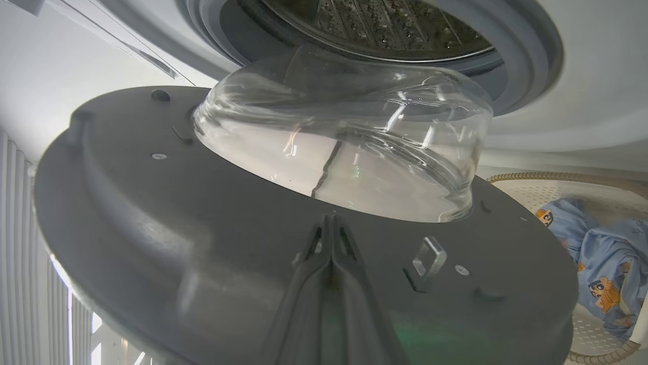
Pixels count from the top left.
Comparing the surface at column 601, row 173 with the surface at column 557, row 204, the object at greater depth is the surface at column 557, row 204.
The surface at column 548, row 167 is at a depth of 13.7 in.
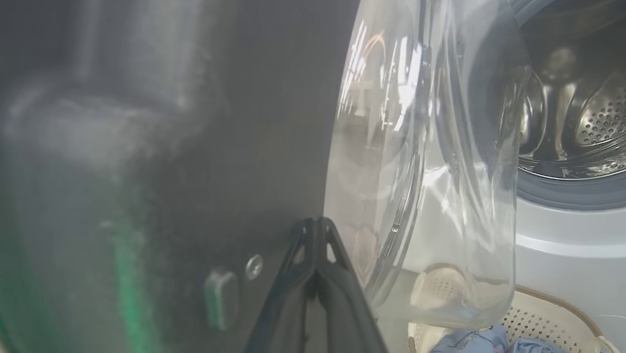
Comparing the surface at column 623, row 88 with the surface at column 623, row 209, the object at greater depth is the surface at column 623, row 88.
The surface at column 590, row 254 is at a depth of 16.1 in.
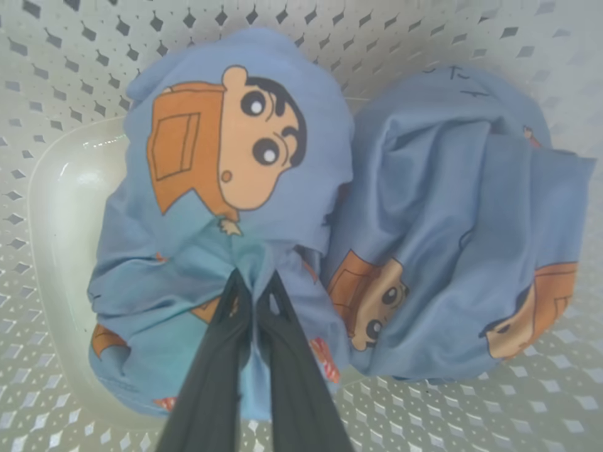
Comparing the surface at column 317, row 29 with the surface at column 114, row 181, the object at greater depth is the surface at column 114, row 181.
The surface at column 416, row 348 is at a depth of 5.0 in.
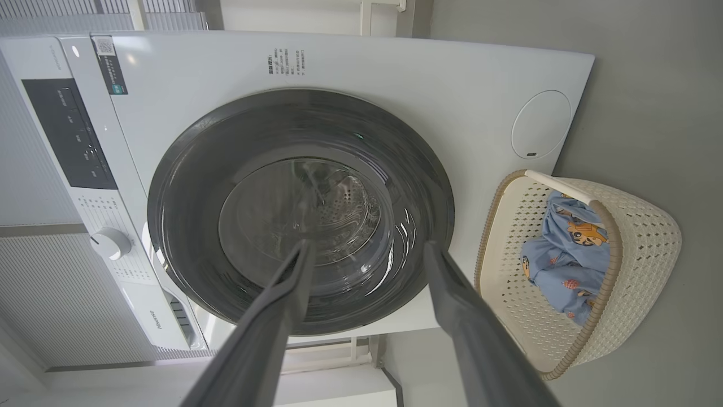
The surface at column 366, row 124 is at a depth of 14.0 in.
